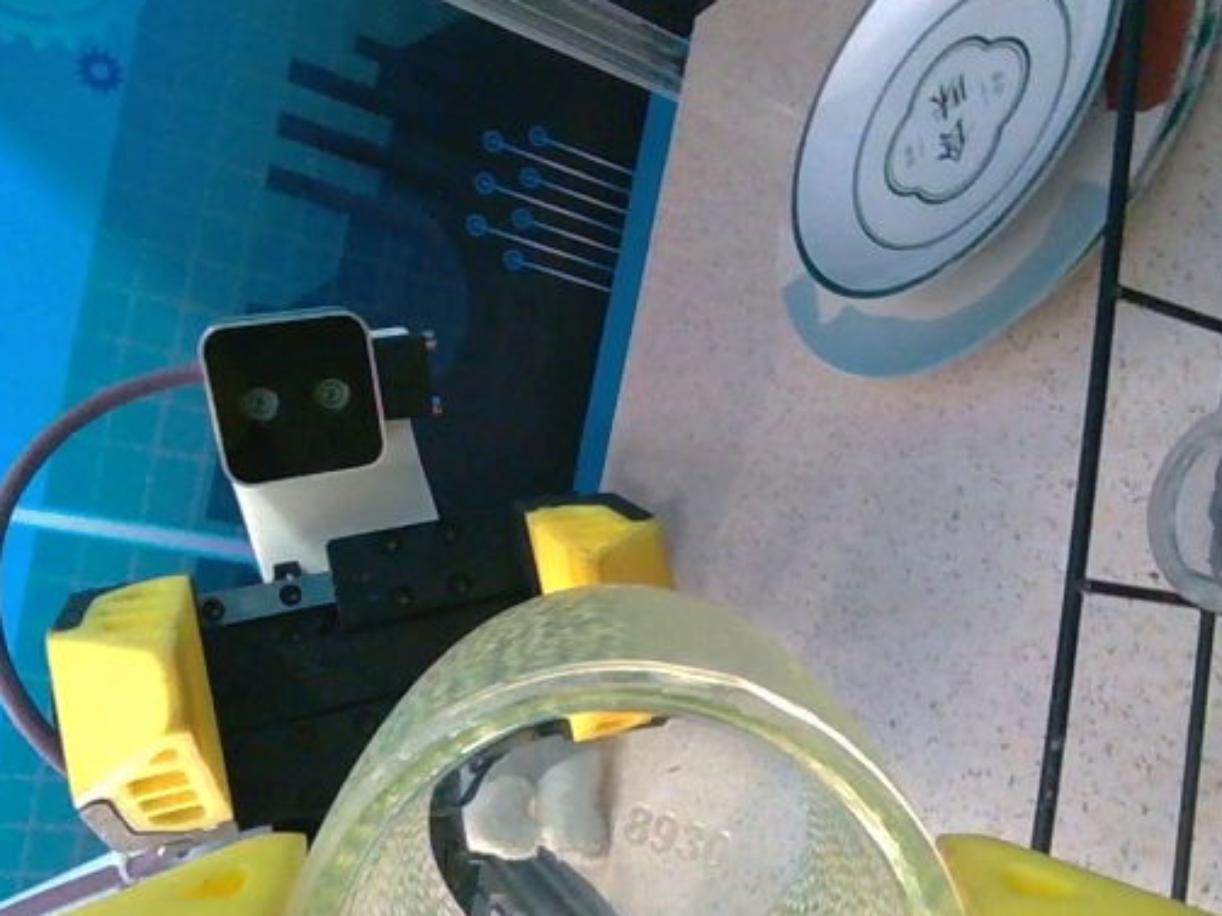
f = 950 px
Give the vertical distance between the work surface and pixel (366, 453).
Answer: 292 millimetres
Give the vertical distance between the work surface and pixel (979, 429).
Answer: 0 millimetres
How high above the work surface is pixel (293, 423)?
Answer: 312 millimetres
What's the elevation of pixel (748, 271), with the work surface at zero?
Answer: 0 millimetres
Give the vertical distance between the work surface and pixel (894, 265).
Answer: 31 millimetres
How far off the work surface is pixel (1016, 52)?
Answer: 23 millimetres
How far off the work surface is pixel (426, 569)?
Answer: 272 millimetres
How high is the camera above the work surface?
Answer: 343 millimetres
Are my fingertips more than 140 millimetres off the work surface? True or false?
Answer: true
